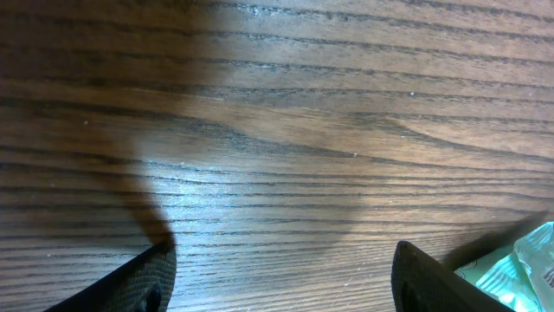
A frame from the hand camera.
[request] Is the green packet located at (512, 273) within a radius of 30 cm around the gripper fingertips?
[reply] Yes
